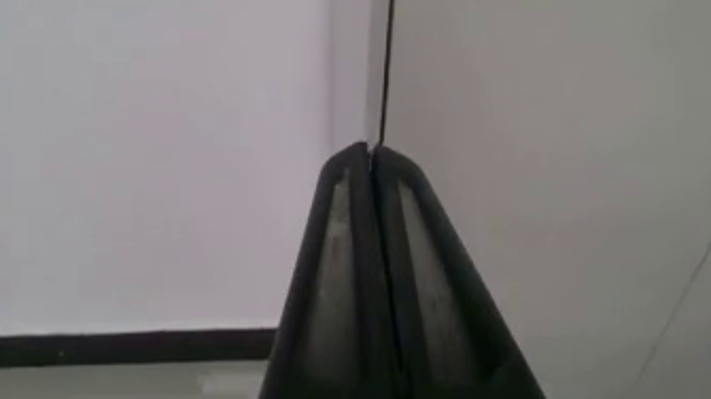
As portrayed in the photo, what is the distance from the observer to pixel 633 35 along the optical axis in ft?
1.107

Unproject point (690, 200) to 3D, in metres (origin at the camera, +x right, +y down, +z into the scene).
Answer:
(0.196, 0.001, 0.420)

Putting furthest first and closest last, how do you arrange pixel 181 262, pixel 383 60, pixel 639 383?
1. pixel 181 262
2. pixel 639 383
3. pixel 383 60

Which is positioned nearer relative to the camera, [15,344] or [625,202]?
[625,202]

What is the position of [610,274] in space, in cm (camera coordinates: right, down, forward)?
(16.3, 4.9, 45.9)

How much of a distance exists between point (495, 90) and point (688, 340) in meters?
0.287

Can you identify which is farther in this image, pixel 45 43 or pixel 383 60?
pixel 45 43

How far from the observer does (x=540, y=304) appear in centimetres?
47.2

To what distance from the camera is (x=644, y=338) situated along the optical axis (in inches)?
20.14

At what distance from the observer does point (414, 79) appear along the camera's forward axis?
13.26 inches

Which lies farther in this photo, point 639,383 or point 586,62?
point 639,383

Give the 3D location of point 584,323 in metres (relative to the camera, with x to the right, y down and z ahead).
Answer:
(0.158, 0.086, 0.493)

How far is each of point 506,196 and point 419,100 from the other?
89 mm

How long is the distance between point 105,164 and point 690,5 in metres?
0.515

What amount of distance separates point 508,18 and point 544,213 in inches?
5.30

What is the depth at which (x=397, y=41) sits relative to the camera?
32.1 cm

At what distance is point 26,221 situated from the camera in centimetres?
69.2

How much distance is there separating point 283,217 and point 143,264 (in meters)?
0.167

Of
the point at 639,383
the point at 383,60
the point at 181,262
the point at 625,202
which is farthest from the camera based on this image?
the point at 181,262

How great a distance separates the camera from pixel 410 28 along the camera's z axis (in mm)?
318

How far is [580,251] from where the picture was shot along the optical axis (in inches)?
17.35

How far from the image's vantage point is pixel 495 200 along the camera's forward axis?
400mm
